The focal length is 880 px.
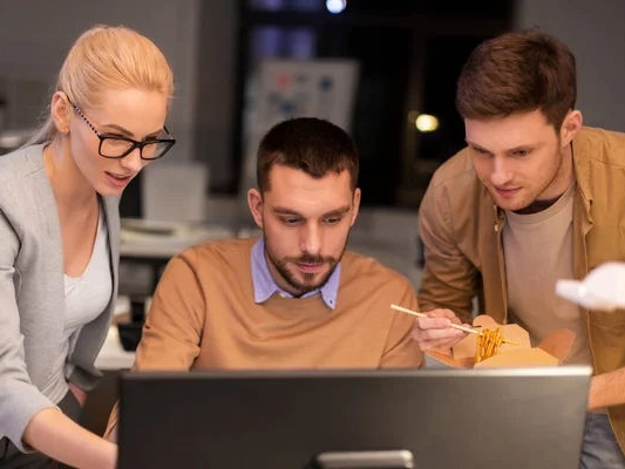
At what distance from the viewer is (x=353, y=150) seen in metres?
1.78

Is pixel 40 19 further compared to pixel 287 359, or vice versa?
pixel 40 19

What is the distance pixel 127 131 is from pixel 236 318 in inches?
17.7

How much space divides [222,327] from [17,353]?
0.44 m

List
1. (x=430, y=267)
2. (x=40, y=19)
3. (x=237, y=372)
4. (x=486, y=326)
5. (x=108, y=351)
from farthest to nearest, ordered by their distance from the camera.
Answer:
1. (x=40, y=19)
2. (x=108, y=351)
3. (x=430, y=267)
4. (x=486, y=326)
5. (x=237, y=372)

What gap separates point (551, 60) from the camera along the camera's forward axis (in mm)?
1676

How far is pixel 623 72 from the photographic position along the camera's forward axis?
739 centimetres

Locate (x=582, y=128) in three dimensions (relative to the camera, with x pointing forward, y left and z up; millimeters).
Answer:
(1886, -574, 226)

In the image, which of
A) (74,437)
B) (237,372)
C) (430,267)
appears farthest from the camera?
(430,267)

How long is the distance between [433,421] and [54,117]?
0.95m

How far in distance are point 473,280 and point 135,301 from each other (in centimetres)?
110

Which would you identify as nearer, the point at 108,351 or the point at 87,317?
the point at 87,317

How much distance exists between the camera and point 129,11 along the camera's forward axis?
774 cm

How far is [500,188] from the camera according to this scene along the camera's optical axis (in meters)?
1.68

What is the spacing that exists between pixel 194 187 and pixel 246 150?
183cm

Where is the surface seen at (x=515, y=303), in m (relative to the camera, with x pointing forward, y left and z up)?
(1.94, -0.45, -0.15)

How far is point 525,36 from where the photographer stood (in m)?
1.73

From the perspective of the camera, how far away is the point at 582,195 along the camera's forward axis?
179 cm

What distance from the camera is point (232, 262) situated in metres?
1.83

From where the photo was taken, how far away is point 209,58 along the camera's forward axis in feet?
26.8

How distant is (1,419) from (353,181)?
0.79 metres

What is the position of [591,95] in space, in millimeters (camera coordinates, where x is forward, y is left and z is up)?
(7232, -2278, 1134)

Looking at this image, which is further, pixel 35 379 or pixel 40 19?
pixel 40 19
